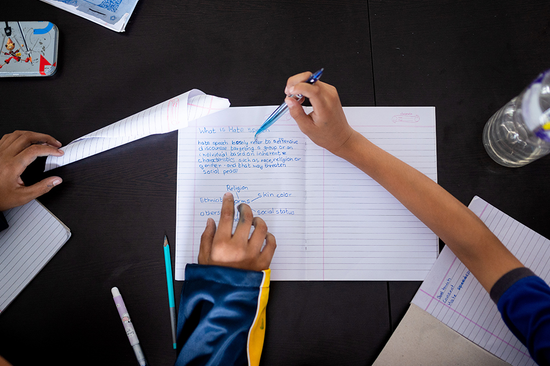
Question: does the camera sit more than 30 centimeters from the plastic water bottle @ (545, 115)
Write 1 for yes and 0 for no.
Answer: 1

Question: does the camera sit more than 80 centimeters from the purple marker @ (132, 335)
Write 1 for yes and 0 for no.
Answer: 0

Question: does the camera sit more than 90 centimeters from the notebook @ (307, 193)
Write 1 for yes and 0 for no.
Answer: 0

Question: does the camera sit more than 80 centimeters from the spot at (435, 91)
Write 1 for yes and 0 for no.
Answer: 0

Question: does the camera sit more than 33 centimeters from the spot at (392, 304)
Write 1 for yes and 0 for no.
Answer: 1

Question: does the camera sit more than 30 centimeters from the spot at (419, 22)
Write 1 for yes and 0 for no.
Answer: 1

